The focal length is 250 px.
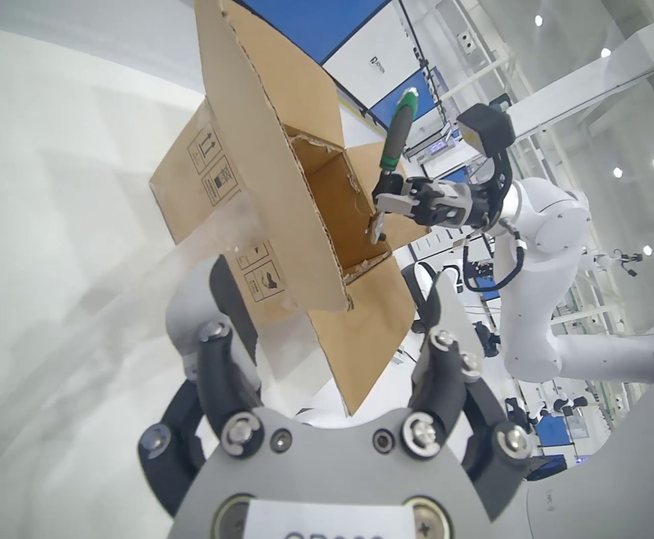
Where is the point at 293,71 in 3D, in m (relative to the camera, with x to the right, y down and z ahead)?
(-0.057, -0.285, 0.339)

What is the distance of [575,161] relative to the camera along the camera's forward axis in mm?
5157

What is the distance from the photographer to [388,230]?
18.30 inches

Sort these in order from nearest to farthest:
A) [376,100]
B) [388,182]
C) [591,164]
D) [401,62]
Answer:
1. [388,182]
2. [401,62]
3. [376,100]
4. [591,164]

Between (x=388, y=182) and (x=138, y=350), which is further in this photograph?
(x=388, y=182)

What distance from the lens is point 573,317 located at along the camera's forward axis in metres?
5.383

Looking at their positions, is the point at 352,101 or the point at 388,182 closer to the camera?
the point at 388,182

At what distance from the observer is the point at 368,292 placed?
1.164ft

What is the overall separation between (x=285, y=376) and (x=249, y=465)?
359 millimetres

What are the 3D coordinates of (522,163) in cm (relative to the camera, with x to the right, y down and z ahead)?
(449.3, -252.0, 555.2)

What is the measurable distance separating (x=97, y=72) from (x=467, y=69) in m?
6.752

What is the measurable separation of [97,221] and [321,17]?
293.4cm

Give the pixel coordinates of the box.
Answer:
[203,167]

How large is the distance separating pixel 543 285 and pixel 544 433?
22.840 feet

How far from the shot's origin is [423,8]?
4257mm

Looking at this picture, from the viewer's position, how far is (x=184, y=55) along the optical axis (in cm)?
134.0

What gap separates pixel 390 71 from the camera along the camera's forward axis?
10.099 ft

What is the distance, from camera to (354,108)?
3.469m
